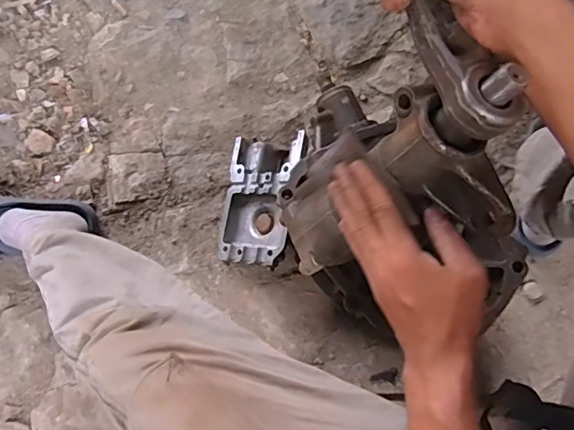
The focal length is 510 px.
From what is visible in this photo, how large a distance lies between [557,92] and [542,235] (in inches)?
20.36

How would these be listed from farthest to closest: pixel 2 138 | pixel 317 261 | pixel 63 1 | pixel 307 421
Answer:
pixel 63 1, pixel 2 138, pixel 317 261, pixel 307 421

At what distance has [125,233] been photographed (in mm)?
851

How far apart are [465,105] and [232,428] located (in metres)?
0.30

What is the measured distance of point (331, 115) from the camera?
53.9cm

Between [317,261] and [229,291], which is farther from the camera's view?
[229,291]

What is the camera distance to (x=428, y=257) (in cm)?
38.1

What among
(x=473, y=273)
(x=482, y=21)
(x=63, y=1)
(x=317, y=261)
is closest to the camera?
(x=482, y=21)

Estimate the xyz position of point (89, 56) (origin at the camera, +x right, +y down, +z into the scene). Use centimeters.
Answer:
(-38.2, -30.7, 95.0)

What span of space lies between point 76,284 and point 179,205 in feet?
0.92

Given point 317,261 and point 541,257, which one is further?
point 541,257

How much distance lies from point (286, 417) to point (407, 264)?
0.532 feet

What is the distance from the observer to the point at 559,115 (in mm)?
315

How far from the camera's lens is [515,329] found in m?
0.81

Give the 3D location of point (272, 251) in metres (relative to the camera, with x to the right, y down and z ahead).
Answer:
(-0.023, 0.055, 0.760)

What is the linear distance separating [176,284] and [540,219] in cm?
50.7

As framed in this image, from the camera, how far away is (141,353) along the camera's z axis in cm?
45.2

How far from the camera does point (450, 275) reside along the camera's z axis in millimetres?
368

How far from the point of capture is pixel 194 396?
0.42 m

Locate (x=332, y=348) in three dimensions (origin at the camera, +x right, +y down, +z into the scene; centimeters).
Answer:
(6.9, 20.5, 79.3)

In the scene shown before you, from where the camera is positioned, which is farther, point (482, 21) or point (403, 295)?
point (403, 295)

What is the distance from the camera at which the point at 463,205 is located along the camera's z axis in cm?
39.1

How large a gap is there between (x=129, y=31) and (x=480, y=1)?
0.80m
